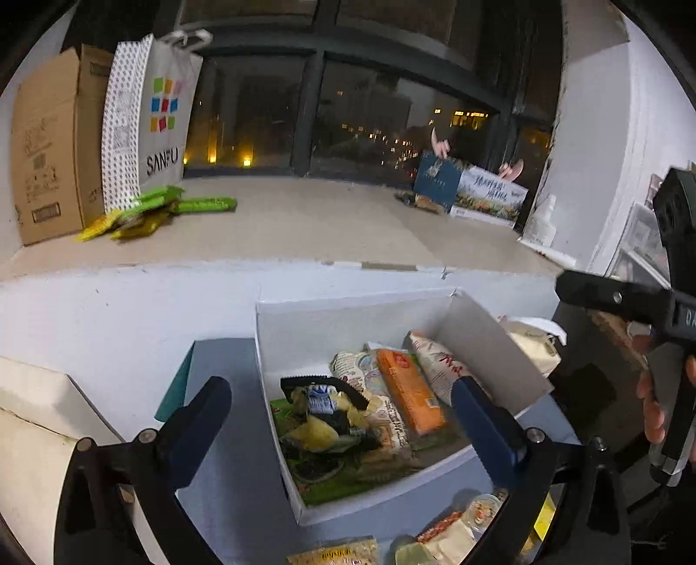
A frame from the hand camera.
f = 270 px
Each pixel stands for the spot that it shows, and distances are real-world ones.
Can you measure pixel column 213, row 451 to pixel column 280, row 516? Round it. 10 centimetres
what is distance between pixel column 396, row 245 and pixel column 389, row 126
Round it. 56 centimetres
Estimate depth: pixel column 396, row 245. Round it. 43 centimetres
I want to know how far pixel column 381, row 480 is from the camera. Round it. 22 centimetres
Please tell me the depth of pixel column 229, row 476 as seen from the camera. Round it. 21 centimetres
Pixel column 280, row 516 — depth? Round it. 19 centimetres
